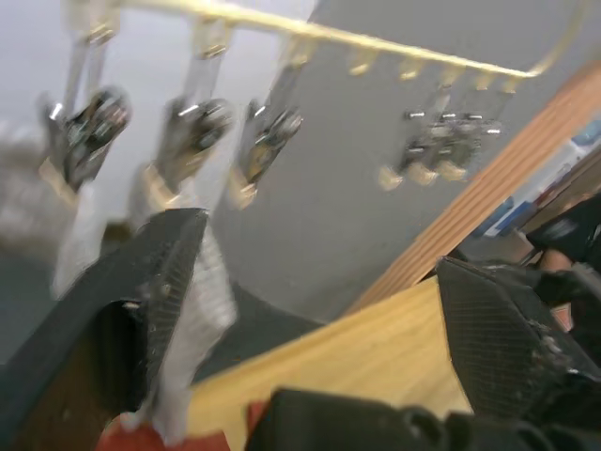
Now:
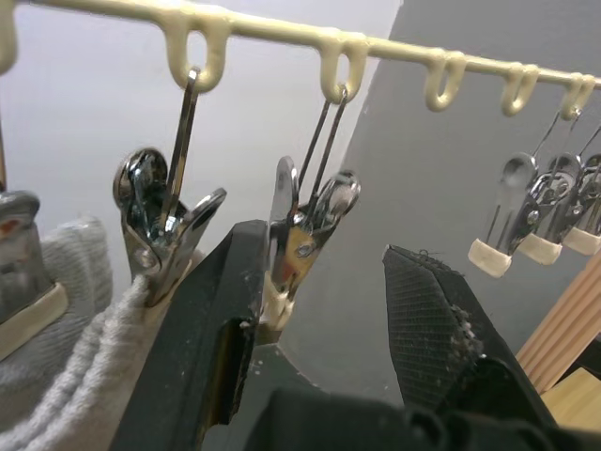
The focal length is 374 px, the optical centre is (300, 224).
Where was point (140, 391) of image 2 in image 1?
on the gripper
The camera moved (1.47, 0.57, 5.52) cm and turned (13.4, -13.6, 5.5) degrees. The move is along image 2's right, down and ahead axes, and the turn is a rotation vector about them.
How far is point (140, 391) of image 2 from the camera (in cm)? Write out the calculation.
Same point in image 1: it moves with the camera, so can't triangulate
Depth by eye: about 5.5 cm
